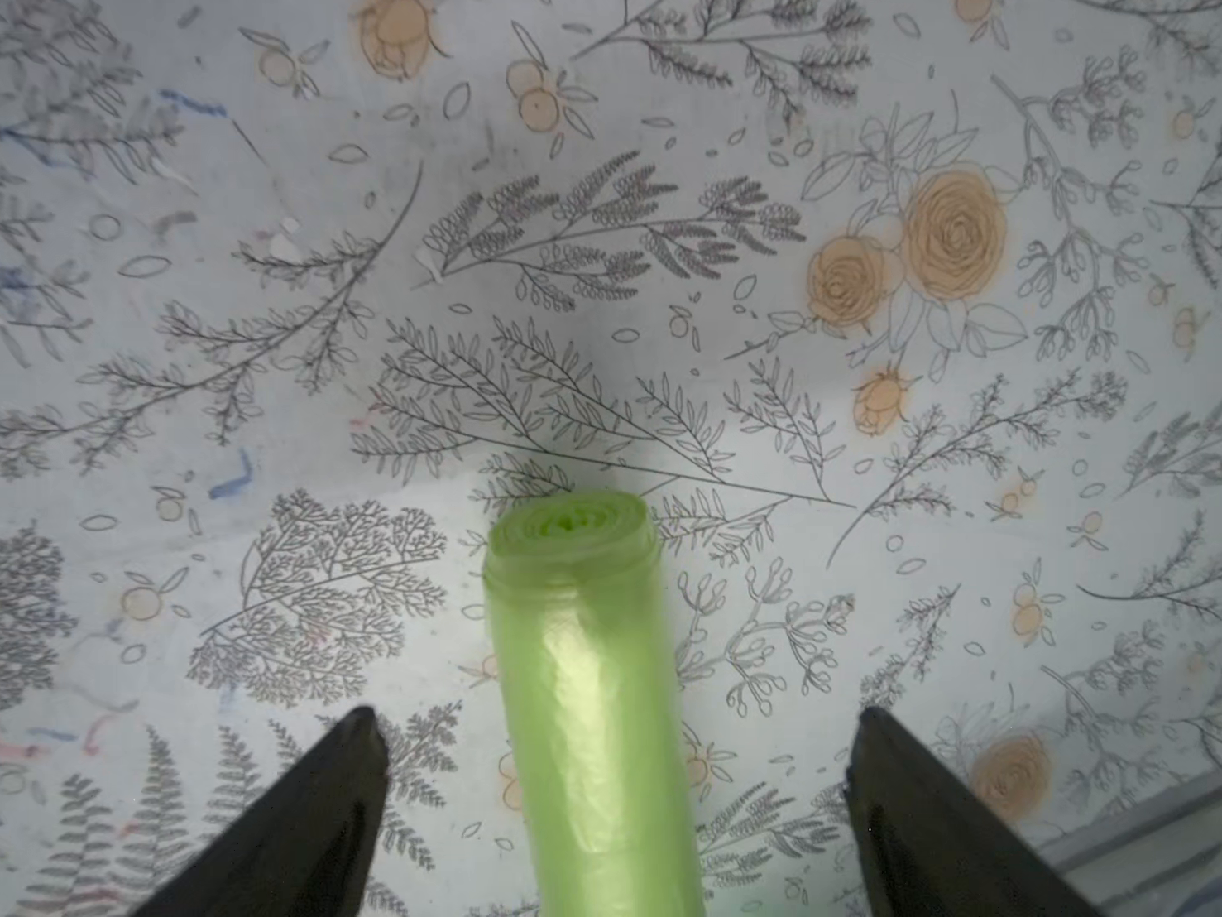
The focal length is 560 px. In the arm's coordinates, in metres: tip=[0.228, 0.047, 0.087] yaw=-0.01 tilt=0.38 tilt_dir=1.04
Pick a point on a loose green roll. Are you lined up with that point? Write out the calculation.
Loose green roll: pixel (587, 698)
Spot straight below the gripper: (593, 641)
Error right in the picture ≈ -0.001 m
Error up in the picture ≈ -0.014 m
Picture right, in the arm's axes = (cos(yaw), sin(yaw)) = (cos(-0.01), sin(-0.01)) = (1.000, -0.010)
Picture up, in the arm's axes = (-sin(yaw), cos(yaw)) = (0.010, 1.000)
Move = error right * picture right + error up * picture up = -0.001 * (1.000, -0.010) + (-0.014) * (0.010, 1.000) = (-0.001, -0.014) m
Target = tip + move = (0.228, 0.047) + (-0.001, -0.014) = (0.227, 0.033) m
Distance to move = sqrt((-0.001)^2 + (-0.014)^2) = 0.014 m
Lined up (within 0.02 m)? 0.014 < 0.02, so yes
